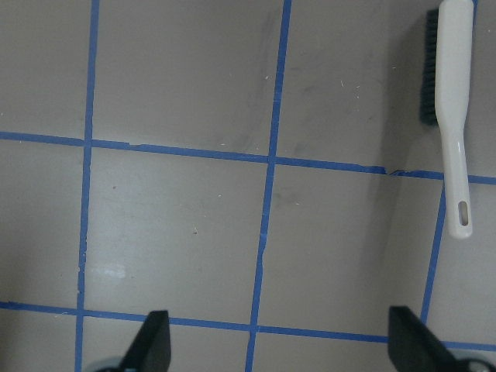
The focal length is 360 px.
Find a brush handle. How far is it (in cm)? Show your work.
Position in the image: (459, 212)
Opposite edges: (451, 128), (461, 238)
Size in the image = √((461 - 451)² + (238 - 128)²) = 110 px
Actual size ≈ 12.8 cm
Depth = focal length × actual size / size in the image = 360 × 12.8 / 110 = 41.9 cm
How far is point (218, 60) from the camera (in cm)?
46.3
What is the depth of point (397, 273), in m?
0.50
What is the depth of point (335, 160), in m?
0.48
